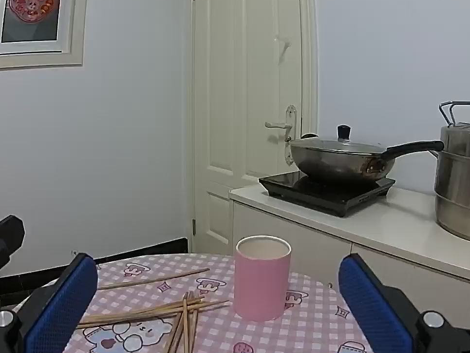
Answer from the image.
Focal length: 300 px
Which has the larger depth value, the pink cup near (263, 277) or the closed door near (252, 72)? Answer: closed door
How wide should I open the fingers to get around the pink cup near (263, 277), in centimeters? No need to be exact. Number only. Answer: 8
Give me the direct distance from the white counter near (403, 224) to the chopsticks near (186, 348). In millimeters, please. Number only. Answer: 537
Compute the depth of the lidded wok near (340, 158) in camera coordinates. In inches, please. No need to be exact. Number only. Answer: 27
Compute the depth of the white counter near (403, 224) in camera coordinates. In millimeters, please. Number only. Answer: 583
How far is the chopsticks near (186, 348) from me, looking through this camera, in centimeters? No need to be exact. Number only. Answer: 34
